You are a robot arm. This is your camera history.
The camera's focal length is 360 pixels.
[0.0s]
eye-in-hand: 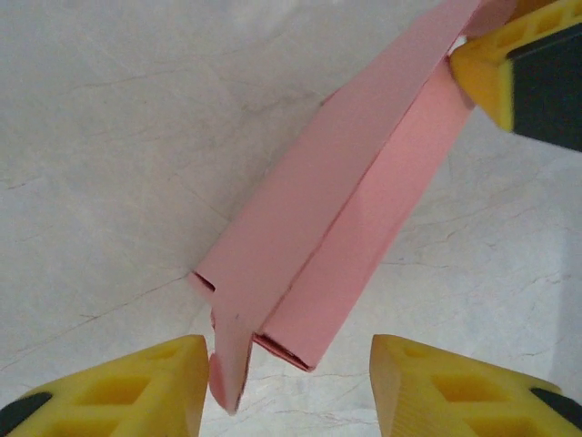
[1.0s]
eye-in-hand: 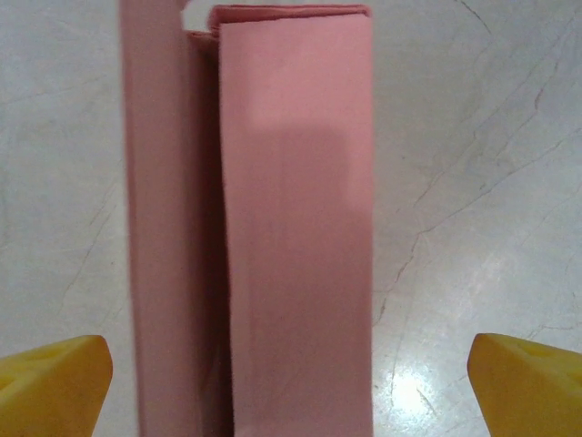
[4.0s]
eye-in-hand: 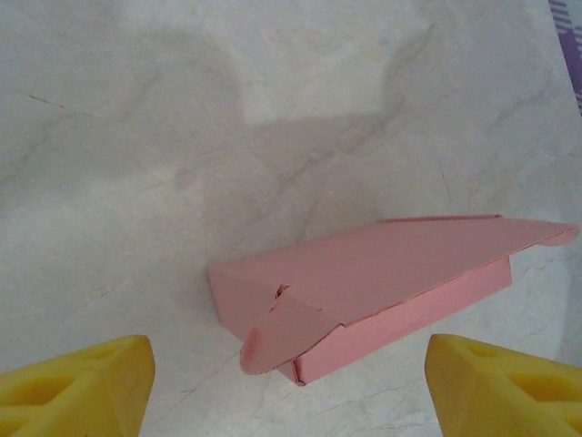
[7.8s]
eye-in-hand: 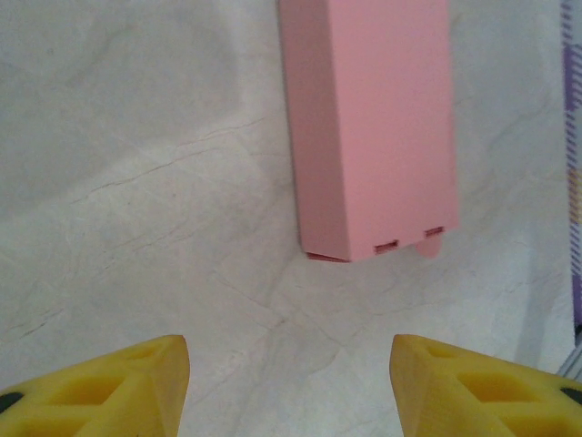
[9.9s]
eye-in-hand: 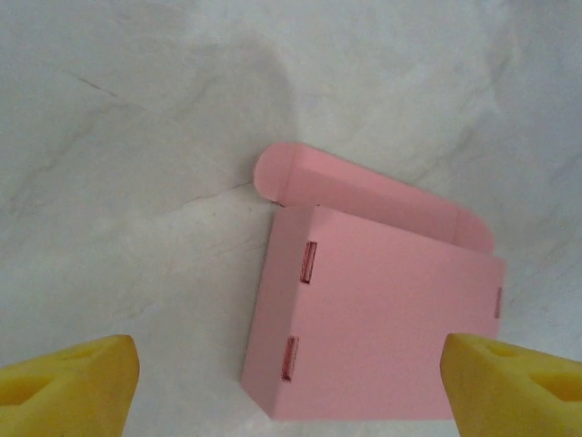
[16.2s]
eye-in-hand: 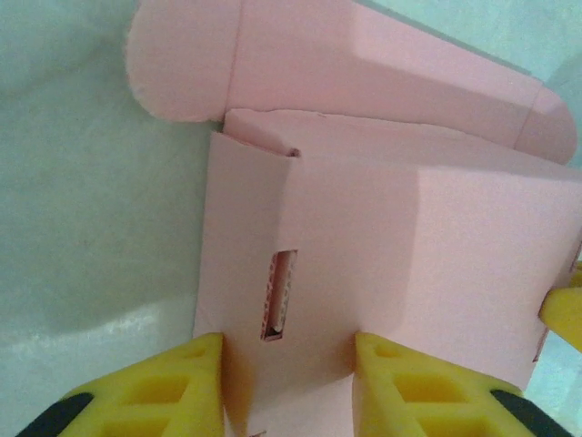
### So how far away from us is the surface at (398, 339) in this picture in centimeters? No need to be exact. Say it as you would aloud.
ten centimetres

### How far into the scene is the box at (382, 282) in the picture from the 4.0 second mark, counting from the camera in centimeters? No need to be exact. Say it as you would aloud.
fourteen centimetres

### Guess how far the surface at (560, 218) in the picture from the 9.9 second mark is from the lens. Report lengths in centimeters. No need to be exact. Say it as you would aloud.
thirty-six centimetres

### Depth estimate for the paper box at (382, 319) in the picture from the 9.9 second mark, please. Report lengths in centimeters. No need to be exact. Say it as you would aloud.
nineteen centimetres

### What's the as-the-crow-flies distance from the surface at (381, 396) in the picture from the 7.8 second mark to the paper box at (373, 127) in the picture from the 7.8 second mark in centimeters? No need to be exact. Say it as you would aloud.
twenty-one centimetres

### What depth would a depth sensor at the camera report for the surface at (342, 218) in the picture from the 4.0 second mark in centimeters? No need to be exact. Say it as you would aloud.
twenty-eight centimetres

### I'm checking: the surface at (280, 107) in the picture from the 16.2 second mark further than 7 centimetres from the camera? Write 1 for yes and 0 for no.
1

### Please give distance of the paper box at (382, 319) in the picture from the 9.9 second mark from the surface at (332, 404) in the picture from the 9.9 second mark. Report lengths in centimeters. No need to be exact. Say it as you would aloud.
five centimetres

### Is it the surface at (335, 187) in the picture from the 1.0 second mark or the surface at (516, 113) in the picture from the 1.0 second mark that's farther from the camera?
the surface at (516, 113) in the picture from the 1.0 second mark

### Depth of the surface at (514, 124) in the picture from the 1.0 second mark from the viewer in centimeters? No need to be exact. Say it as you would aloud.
nineteen centimetres

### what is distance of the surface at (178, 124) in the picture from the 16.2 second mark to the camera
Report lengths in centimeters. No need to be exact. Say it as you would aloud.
nine centimetres

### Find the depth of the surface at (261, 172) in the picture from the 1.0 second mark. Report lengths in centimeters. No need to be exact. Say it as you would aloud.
nine centimetres

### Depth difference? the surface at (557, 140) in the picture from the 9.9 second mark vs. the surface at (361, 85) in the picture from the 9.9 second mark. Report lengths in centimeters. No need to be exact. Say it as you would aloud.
eleven centimetres

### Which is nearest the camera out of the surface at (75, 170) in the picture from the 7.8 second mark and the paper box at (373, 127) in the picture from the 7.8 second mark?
the surface at (75, 170) in the picture from the 7.8 second mark

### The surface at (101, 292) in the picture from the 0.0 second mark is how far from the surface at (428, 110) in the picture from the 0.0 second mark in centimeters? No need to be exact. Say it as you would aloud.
nineteen centimetres

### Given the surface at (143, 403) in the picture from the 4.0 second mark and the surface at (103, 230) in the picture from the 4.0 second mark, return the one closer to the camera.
the surface at (143, 403) in the picture from the 4.0 second mark

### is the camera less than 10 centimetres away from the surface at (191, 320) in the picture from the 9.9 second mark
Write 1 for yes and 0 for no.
0

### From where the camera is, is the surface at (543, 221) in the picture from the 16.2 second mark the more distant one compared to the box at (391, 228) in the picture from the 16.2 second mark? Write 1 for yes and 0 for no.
1

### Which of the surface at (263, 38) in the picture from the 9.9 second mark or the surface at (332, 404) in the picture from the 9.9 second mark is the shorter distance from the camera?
the surface at (332, 404) in the picture from the 9.9 second mark

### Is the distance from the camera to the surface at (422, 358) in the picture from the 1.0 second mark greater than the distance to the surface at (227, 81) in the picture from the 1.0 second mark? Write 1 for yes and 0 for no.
1

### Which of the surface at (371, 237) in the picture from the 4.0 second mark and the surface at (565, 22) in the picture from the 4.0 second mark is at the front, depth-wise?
the surface at (371, 237) in the picture from the 4.0 second mark

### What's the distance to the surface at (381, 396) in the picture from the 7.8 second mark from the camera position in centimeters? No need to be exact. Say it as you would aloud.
twenty-eight centimetres

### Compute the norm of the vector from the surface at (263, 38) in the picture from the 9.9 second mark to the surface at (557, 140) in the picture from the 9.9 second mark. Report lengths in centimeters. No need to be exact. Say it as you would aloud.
thirty-three centimetres

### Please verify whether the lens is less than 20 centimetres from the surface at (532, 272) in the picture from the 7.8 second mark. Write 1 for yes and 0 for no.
0

